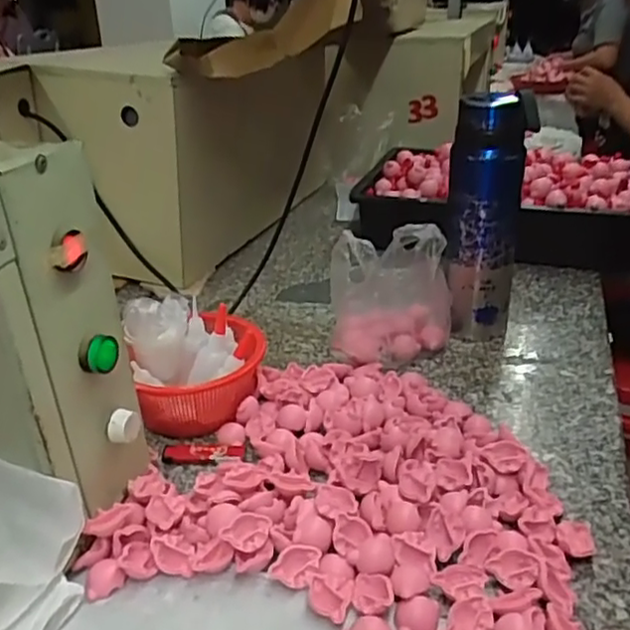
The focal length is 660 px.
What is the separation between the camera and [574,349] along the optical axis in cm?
75.6

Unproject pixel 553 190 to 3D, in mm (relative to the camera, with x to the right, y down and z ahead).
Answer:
(351, -183, 967)

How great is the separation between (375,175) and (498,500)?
673 millimetres

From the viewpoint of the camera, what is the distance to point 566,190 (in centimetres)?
94.9

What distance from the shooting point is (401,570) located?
46.2 cm

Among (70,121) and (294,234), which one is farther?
(294,234)

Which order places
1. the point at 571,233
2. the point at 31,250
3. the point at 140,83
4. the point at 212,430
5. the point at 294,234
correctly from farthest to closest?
1. the point at 294,234
2. the point at 571,233
3. the point at 140,83
4. the point at 212,430
5. the point at 31,250

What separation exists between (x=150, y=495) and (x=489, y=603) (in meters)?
0.27

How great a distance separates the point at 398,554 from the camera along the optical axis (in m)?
0.48

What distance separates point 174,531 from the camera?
1.637ft

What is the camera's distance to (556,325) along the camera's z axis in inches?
31.96

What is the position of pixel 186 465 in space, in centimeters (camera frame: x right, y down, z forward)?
(-11.7, 13.7, 59.8)

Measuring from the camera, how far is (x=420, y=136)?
4.447 feet

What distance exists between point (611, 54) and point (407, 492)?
2.41 meters

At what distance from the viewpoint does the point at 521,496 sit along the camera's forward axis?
1.744ft

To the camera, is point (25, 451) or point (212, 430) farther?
point (212, 430)

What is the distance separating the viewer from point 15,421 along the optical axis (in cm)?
43.9

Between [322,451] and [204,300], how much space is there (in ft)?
1.32

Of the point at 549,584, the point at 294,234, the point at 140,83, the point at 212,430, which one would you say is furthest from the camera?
the point at 294,234

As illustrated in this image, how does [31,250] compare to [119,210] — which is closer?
[31,250]

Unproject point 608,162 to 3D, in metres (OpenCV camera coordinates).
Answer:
(0.457, -0.237, 1.026)

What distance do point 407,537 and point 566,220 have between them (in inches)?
23.61

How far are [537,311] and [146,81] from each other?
0.57m
